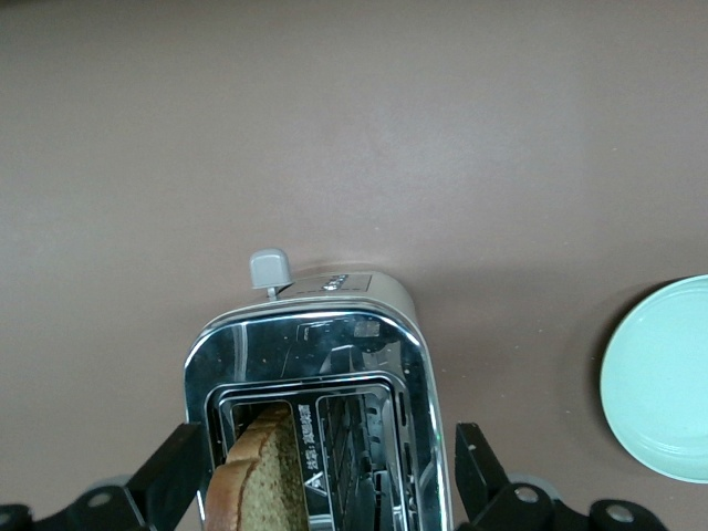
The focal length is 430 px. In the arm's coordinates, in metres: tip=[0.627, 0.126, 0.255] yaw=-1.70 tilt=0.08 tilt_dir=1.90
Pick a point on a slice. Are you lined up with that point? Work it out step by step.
Slice: pixel (254, 495)
Spot straight below the gripper: (349, 363)
Offset right in the picture ≈ -0.052 m
Offset up in the picture ≈ -0.068 m
Picture right, in the arm's axes = (cos(yaw), sin(yaw)) = (cos(-1.70), sin(-1.70)) = (-0.129, -0.992)
Picture up, in the arm's axes = (-sin(yaw), cos(yaw)) = (0.992, -0.129)
Move = offset right × picture right + offset up × picture up = -0.052 × (-0.129, -0.992) + (-0.068) × (0.992, -0.129) = (-0.061, 0.060) m
Target = tip + move = (0.627, 0.126) + (-0.061, 0.060) = (0.566, 0.186) m
Length of the move = √((-0.061)² + 0.060²) = 0.086 m
Lined up (within 0.02 m)? 0.086 ≥ 0.02, so no
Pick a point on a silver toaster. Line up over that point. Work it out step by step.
Silver toaster: pixel (330, 345)
Spot straight below the gripper: (349, 363)
Offset right in the picture ≈ -0.011 m
Offset up in the picture ≈ 0.010 m
Picture right, in the arm's axes = (cos(yaw), sin(yaw)) = (cos(-1.70), sin(-1.70)) = (-0.129, -0.992)
Picture up, in the arm's axes = (-sin(yaw), cos(yaw)) = (0.992, -0.129)
Move = offset right × picture right + offset up × picture up = -0.011 × (-0.129, -0.992) + 0.010 × (0.992, -0.129) = (0.011, 0.010) m
Target = tip + move = (0.627, 0.126) + (0.011, 0.010) = (0.638, 0.136) m
Length of the move = √(0.011² + 0.010²) = 0.015 m
Lined up to begin with (within 0.02 m)? 0.015 < 0.02, so yes
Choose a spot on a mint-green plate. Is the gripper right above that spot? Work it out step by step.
Mint-green plate: pixel (655, 365)
Spot straight below the gripper: (349, 363)
Offset right in the picture ≈ 0.277 m
Offset up in the picture ≈ -0.066 m
Picture right, in the arm's axes = (cos(yaw), sin(yaw)) = (cos(-1.70), sin(-1.70)) = (-0.129, -0.992)
Picture up, in the arm's axes = (-sin(yaw), cos(yaw)) = (0.992, -0.129)
Move = offset right × picture right + offset up × picture up = 0.277 × (-0.129, -0.992) + (-0.066) × (0.992, -0.129) = (-0.101, -0.266) m
Target = tip + move = (0.627, 0.126) + (-0.101, -0.266) = (0.526, -0.140) m
Length of the move = √((-0.101)² + (-0.266)²) = 0.285 m
Lined up (within 0.02 m)? 0.285 ≥ 0.02, so no
